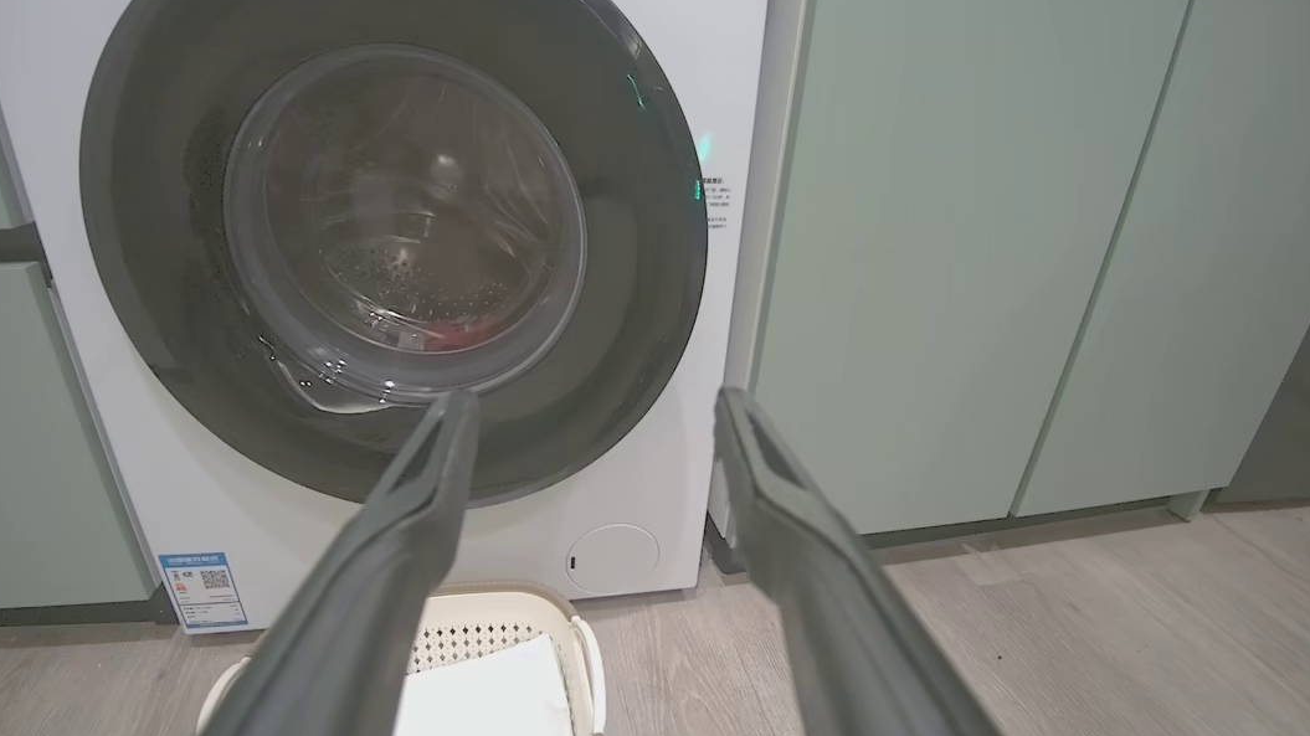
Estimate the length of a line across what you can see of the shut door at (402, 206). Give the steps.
Real size ~ 49.7 cm
Edges: (82, 206), (705, 206)
Size in pixels = 705 - 82 = 623 px
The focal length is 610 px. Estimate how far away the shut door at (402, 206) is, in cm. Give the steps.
Depth = focal length * real size / size in pixels = 610 * 49.7 / 623 = 48.7 cm
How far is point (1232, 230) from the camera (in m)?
0.713
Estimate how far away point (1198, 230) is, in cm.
70.2
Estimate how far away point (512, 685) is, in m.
0.602
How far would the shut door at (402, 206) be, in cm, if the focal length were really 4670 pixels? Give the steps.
Depth = focal length * real size / size in pixels = 4670 * 49.7 / 623 = 372.6 cm
